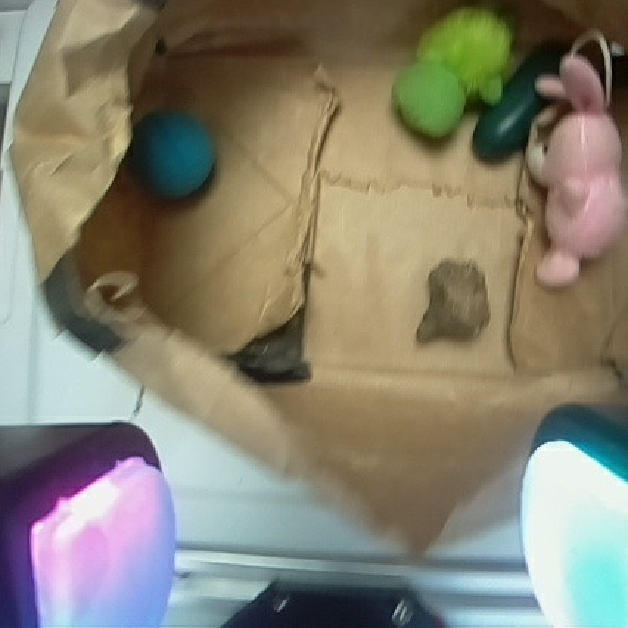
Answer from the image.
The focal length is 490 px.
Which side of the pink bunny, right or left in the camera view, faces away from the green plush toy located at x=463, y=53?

Right.

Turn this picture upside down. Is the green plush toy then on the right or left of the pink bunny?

Right.

